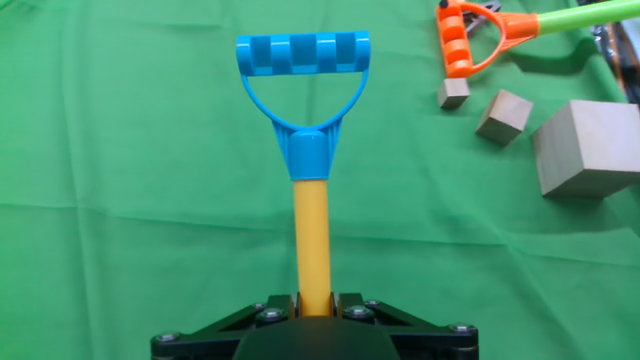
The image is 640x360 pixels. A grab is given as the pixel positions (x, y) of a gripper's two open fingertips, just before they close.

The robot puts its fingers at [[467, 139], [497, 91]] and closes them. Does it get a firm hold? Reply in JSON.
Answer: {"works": true}

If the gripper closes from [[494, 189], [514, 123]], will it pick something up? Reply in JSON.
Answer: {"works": false, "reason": "finger_hits_object"}

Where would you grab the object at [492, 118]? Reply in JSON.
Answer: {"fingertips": [[493, 85], [506, 164]]}

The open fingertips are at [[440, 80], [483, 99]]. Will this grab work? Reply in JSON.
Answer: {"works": false, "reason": "slips"}

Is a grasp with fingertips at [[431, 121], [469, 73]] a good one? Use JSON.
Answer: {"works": false, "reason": "blocked"}

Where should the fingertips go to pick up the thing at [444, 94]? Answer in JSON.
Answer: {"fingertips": [[427, 96], [472, 96]]}

